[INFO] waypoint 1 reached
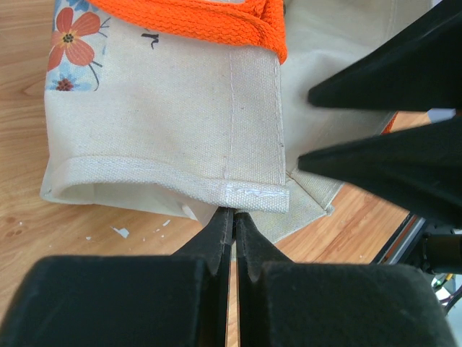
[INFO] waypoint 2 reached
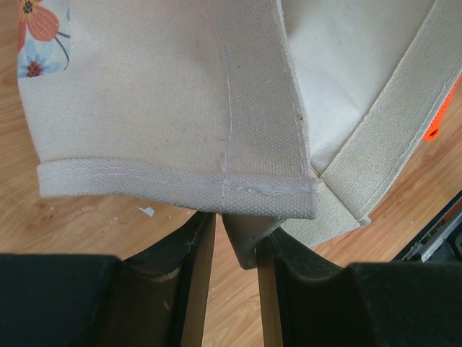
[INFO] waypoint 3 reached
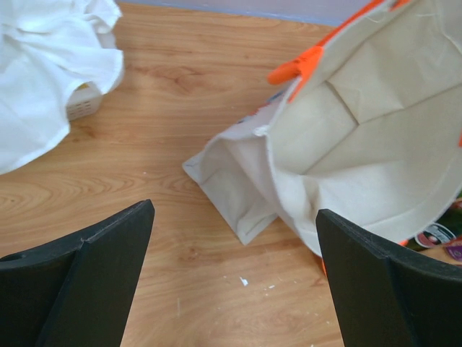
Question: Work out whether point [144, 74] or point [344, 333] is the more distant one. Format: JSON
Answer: {"estimate": "point [144, 74]"}

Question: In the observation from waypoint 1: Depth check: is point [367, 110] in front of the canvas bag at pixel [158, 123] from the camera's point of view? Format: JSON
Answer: {"estimate": false}

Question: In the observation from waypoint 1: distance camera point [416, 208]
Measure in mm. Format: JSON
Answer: {"estimate_mm": 129}

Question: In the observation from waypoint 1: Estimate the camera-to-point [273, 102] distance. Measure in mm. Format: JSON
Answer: {"estimate_mm": 130}

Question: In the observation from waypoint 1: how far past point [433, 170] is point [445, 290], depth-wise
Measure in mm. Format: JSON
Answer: {"estimate_mm": 374}

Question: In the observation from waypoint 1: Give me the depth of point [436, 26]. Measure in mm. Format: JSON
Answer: {"estimate_mm": 110}

